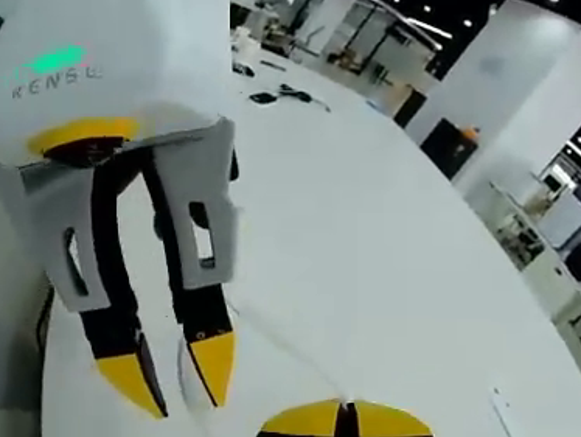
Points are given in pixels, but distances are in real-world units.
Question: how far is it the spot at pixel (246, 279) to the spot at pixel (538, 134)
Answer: The direct distance between the spot at pixel (246, 279) and the spot at pixel (538, 134) works out to 9.6 feet.

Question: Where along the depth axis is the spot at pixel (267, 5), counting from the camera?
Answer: The camera sees the spot at pixel (267, 5) at a depth of 15.8 feet.

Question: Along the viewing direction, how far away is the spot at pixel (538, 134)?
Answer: The spot at pixel (538, 134) appears at a camera distance of 7.2 feet.

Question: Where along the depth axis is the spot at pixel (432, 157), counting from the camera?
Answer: In this image, the depth of the spot at pixel (432, 157) is roughly 8.0 feet.

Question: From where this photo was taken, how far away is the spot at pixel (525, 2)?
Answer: In this image, the depth of the spot at pixel (525, 2) is roughly 6.7 feet.

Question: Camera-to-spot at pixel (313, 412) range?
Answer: Looking through the camera, the spot at pixel (313, 412) is about 0.3 feet away.

